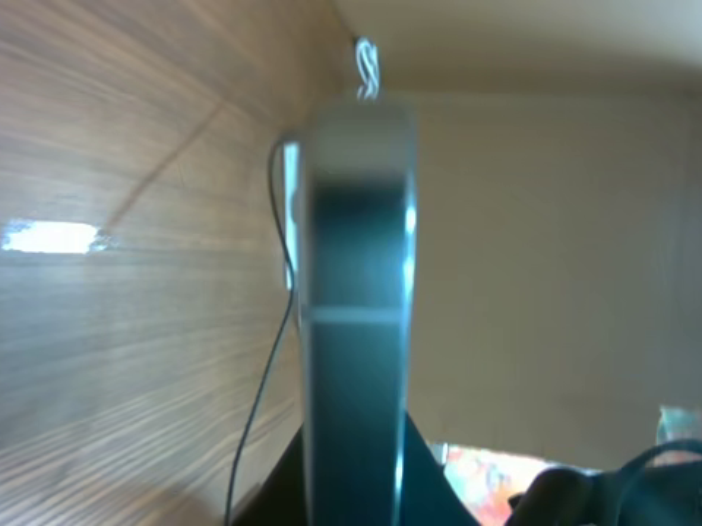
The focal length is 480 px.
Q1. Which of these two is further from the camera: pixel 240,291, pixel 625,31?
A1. My answer is pixel 625,31.

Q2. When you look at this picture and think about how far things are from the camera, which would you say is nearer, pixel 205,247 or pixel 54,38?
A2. That would be pixel 54,38.

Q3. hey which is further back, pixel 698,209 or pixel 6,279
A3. Pixel 698,209 lies farther out.

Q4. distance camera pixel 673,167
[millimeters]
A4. 913 mm or so.

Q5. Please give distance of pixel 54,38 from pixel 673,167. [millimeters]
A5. I'd say 1030 mm.

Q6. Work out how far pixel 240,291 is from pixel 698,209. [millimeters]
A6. Approximately 892 mm.

